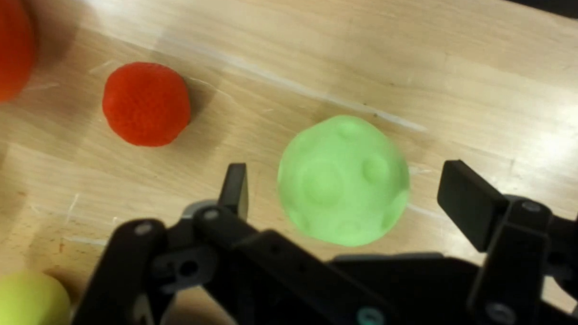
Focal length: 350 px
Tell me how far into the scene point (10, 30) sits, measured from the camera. roughly 0.195 m
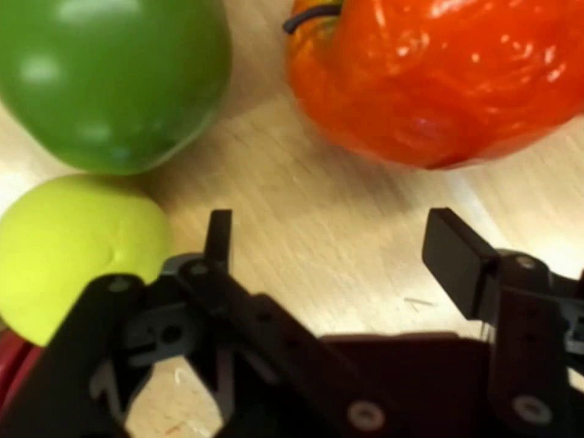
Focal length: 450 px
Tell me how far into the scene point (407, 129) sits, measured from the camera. roughly 0.116 m
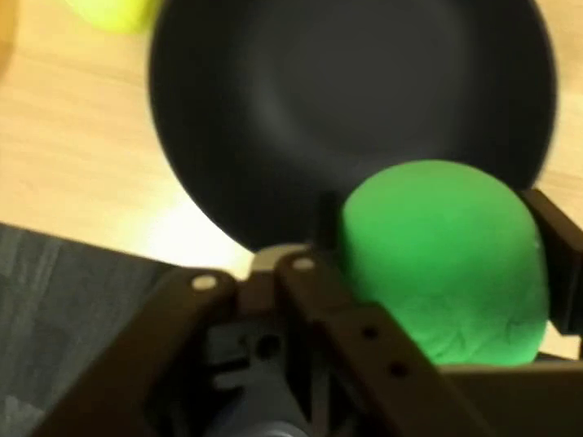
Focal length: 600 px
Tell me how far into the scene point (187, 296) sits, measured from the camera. roughly 0.112 m
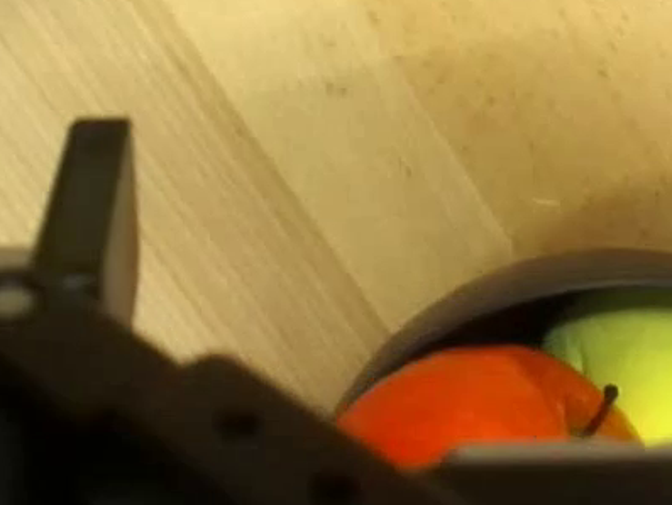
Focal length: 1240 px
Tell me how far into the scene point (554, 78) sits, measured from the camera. roughly 0.333 m
